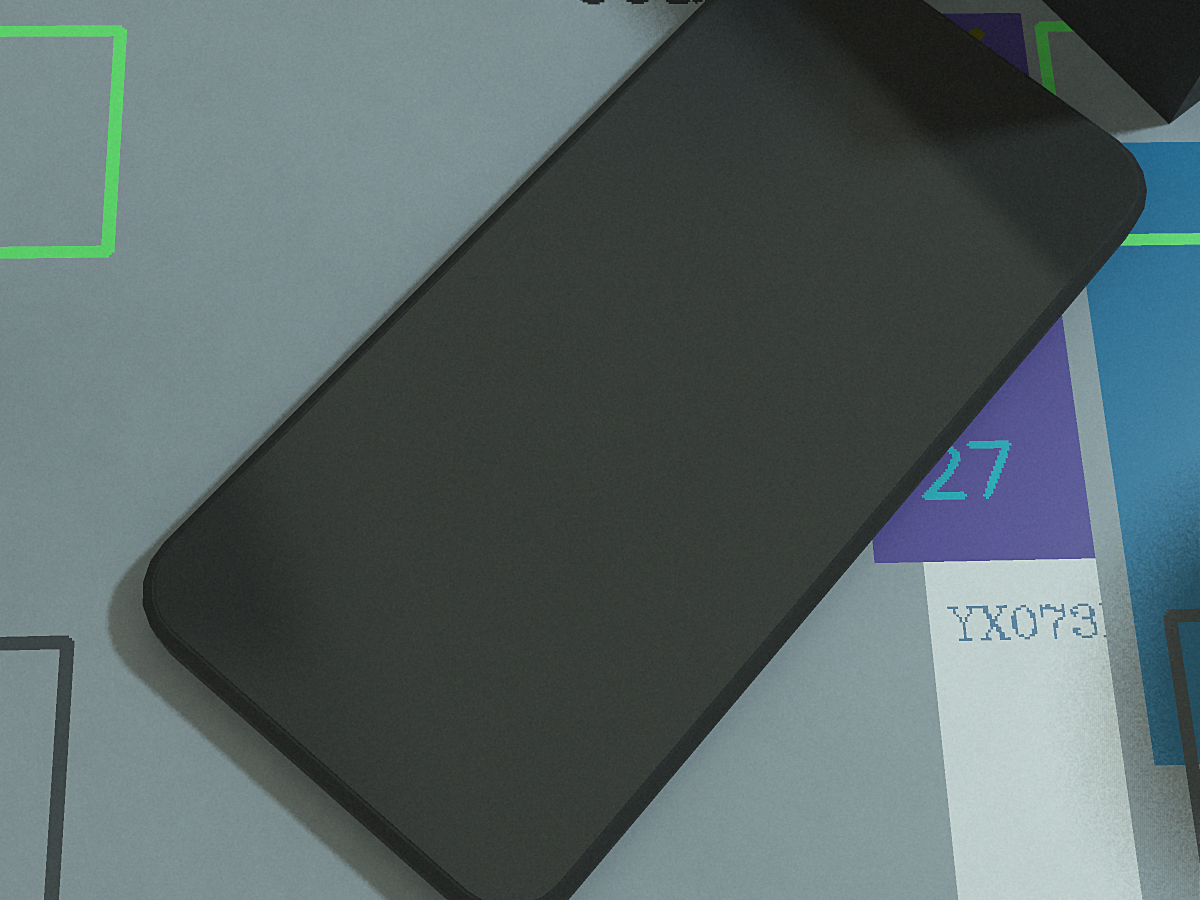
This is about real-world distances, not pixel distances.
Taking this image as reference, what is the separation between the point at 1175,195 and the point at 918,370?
0.057 metres

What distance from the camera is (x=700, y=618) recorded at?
265 mm

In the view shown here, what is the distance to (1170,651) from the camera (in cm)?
27.5

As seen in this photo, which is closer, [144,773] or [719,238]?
[144,773]

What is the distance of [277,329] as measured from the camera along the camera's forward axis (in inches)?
11.26

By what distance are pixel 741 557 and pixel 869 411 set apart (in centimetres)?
2.9

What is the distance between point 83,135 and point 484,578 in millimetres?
97

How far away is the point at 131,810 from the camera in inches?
10.22

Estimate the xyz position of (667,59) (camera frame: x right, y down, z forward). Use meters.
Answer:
(0.010, -0.060, 0.297)

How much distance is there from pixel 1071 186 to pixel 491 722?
0.120m

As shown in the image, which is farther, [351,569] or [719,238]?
[719,238]

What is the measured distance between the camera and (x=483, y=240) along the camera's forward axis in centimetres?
28.4

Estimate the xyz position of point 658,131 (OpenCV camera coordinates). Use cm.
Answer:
(0.9, -4.8, 29.2)

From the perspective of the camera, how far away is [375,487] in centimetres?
26.9

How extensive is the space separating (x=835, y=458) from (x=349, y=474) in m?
0.069

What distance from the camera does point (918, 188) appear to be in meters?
0.291

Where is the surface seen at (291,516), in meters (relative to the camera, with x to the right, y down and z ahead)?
(-0.043, 0.009, 0.267)

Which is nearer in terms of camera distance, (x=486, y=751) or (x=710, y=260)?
(x=486, y=751)

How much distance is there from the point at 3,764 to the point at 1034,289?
0.162 m

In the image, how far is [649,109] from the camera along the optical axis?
0.963 feet

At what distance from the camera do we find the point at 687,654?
10.35 inches
